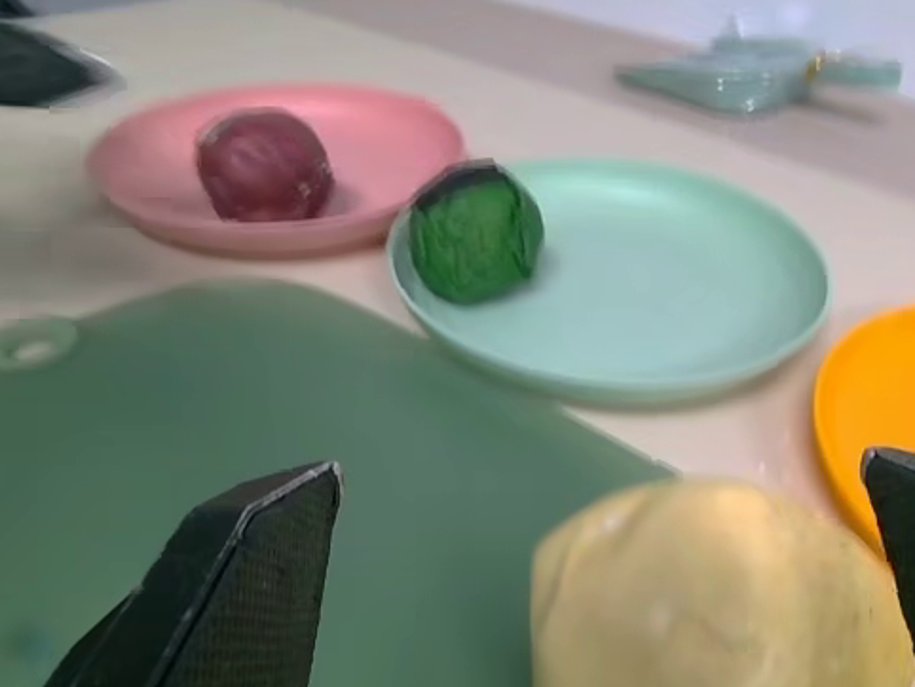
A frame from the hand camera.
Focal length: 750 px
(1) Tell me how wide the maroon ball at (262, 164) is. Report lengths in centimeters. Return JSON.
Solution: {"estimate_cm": 6.1}
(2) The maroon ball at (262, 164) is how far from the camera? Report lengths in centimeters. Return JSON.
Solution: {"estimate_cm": 34.7}
